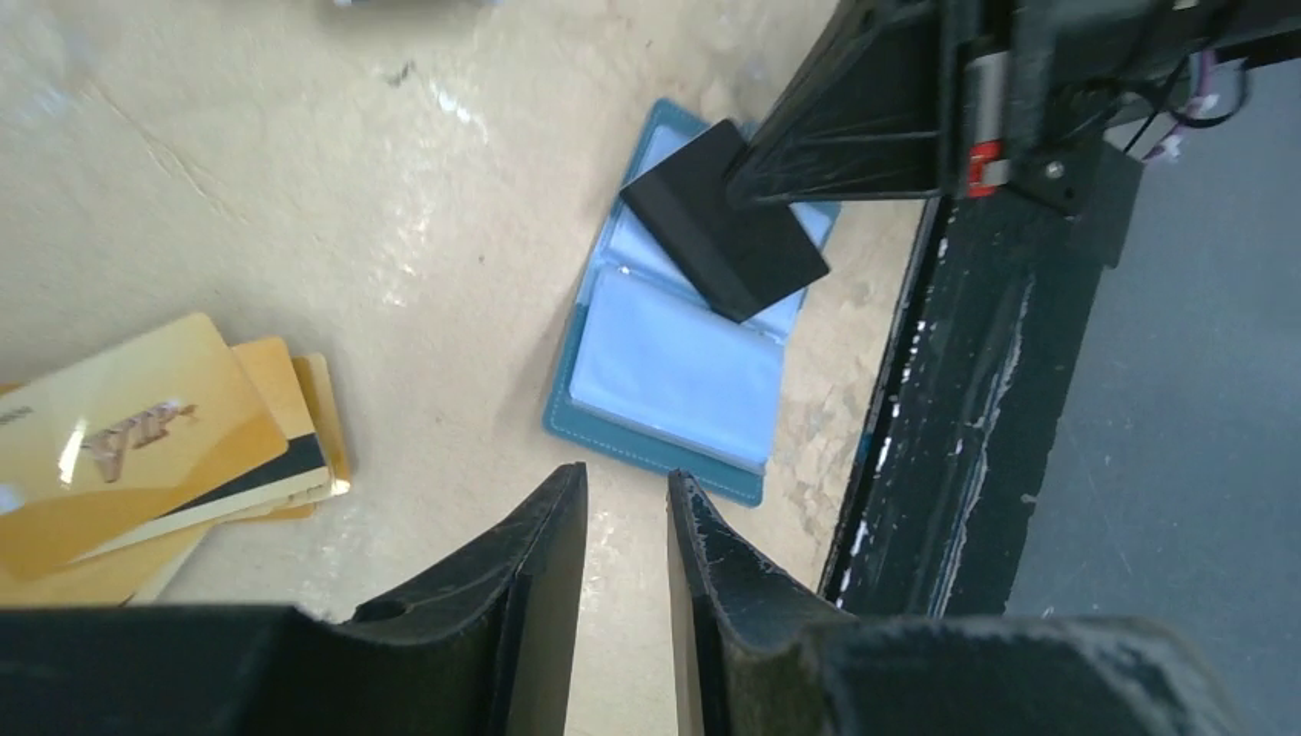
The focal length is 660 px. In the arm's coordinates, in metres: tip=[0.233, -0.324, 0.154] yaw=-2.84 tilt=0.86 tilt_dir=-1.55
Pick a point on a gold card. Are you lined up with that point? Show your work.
Gold card: pixel (137, 428)
Going straight down, the gripper lands at: (548, 429)
Error right in the picture ≈ -0.133 m
Error up in the picture ≈ 0.004 m
Picture right, in the arm's axes = (cos(yaw), sin(yaw)) = (cos(-2.84), sin(-2.84)) = (-0.955, -0.297)
Picture up, in the arm's axes = (-sin(yaw), cos(yaw)) = (0.297, -0.955)
Move = error right × picture right + error up × picture up = -0.133 × (-0.955, -0.297) + 0.004 × (0.297, -0.955) = (0.128, 0.036) m
Target = tip + move = (0.233, -0.324) + (0.128, 0.036) = (0.361, -0.288) m
Distance to move = √(0.128² + 0.036²) = 0.133 m
Lined up (within 0.02 m)? 0.133 ≥ 0.02, so no
